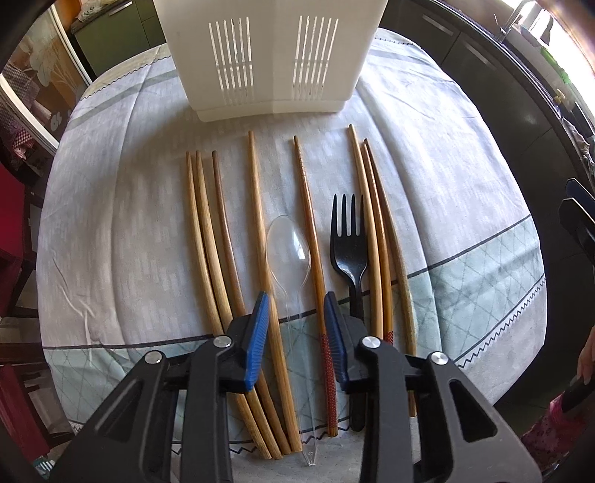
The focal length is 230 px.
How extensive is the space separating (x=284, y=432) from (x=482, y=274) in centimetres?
20.6

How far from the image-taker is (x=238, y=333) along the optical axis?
0.09m

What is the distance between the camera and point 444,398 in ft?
0.15

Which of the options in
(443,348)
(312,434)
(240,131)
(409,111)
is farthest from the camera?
(409,111)

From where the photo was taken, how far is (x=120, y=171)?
153 mm

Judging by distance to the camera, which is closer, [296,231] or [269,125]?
[296,231]

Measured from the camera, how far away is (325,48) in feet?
0.36

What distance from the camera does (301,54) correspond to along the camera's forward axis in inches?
4.47

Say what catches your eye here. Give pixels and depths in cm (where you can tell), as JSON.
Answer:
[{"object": "white slotted utensil holder", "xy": [268, 56], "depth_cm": 11.2}, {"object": "red-ended chopstick", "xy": [316, 260], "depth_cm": 14.4}, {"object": "clear plastic spoon", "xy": [288, 245]}, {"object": "black plastic fork", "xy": [350, 245], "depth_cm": 14.9}]

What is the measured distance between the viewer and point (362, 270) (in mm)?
145

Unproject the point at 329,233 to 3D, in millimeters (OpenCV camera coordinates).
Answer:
(23, -6, 153)

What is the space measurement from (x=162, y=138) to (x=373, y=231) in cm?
19.2

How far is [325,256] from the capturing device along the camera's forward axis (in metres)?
0.15

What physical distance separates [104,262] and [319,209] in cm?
17.4

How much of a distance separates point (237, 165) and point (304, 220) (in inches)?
2.57

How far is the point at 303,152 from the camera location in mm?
167

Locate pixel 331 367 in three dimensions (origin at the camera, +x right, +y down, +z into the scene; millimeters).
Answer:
(22, 77, 126)

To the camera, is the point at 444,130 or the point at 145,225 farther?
the point at 444,130
